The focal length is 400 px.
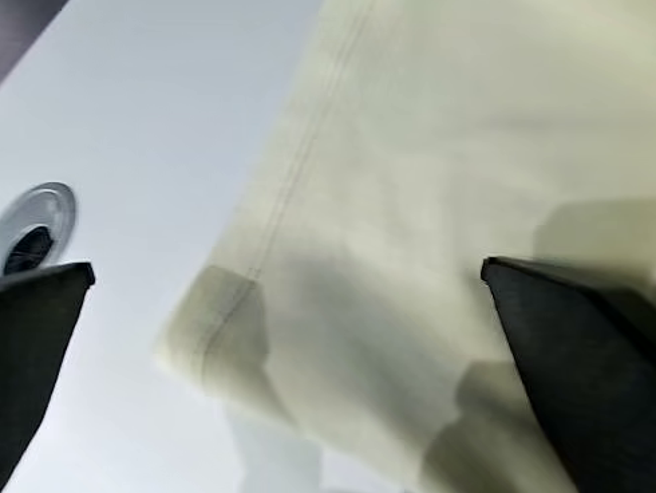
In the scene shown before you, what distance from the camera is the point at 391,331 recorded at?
10.4 centimetres

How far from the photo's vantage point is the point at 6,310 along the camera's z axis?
69mm

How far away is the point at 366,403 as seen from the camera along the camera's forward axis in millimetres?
95

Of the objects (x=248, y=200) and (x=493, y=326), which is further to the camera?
(x=248, y=200)

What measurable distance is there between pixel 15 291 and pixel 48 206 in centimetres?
15.6

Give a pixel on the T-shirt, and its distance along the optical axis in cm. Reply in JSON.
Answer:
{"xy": [453, 166], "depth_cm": 11.8}

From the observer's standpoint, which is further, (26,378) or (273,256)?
(273,256)

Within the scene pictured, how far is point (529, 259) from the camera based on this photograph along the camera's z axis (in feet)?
0.327

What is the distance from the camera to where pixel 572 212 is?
0.101 metres

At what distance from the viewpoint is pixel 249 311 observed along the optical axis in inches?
4.64

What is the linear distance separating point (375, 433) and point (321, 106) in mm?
110

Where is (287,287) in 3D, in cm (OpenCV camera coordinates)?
(-1.2, 1.2, 11.8)

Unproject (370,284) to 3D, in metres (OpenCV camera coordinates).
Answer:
(0.011, 0.010, 0.111)

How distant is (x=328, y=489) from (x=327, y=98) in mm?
124

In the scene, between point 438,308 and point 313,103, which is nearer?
point 438,308

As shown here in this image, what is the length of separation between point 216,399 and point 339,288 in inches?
1.85

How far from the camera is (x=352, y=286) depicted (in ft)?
0.367

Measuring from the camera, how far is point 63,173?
0.685 feet
